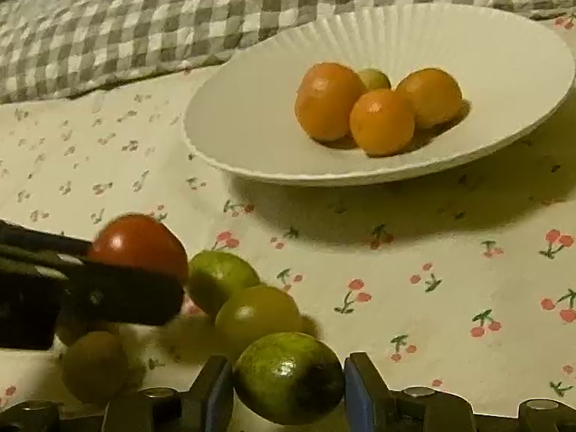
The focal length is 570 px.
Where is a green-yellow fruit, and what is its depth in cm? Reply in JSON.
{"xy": [288, 376], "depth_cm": 13.1}
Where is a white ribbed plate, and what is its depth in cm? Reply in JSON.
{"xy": [515, 71], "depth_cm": 28.5}
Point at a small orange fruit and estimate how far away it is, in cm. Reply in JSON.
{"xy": [435, 96], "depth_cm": 27.6}
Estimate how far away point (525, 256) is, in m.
0.212
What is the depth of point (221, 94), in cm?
32.9
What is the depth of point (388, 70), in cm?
34.7
